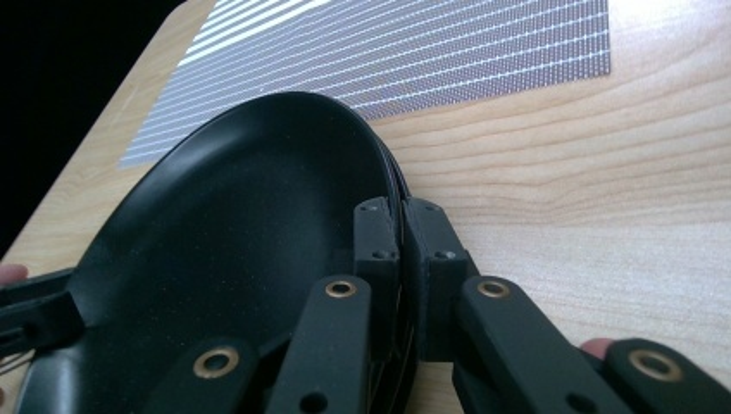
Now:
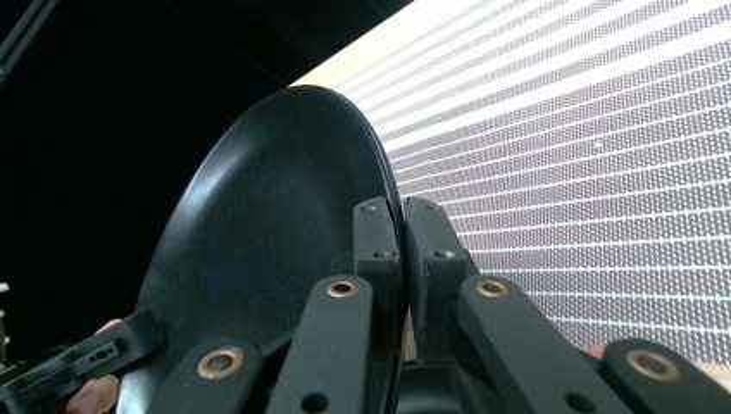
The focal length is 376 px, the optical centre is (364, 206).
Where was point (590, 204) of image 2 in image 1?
[403, 31]
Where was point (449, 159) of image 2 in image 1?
[316, 22]
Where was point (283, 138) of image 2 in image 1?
moved
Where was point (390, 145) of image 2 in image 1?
[274, 22]
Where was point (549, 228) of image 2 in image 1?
[372, 52]
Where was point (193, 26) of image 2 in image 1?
out of view
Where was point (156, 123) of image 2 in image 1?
[46, 32]
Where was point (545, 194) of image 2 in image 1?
[377, 31]
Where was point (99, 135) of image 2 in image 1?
out of view
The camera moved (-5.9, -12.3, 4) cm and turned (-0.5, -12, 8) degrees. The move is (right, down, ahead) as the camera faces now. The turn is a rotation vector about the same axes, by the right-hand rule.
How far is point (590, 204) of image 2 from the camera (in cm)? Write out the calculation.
Match in image 1: (403, 31)
Lens distortion: small
Without the rotation = (403, 31) rotated by (0.5, 12, -8) degrees = (459, 11)
Parallax in y = 11 - 204 = -193 px
Pixels from centre = 11 - 206 = -195 px
Depth = (focal length · move down - pixels from centre · move ahead) / parallax = (376 · (-12.3) - (-195) · 4) / (-193) = (-4624.8 - (-780)) / (-193) = -3844.8 / (-193) = 19.9 cm
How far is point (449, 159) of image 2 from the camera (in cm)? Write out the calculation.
Match in image 1: (316, 22)
Lens distortion: small
Without the rotation = (316, 22) rotated by (0.5, 12, -8) degrees = (370, 23)
Parallax in y = 23 - 159 = -136 px
Pixels from centre = 23 - 206 = -183 px
Depth = (focal length · move down - pixels from centre · move ahead) / parallax = (376 · (-12.3) - (-183) · 4) / (-136) = (-4624.8 - (-732)) / (-136) = -3892.8 / (-136) = 28.6 cm
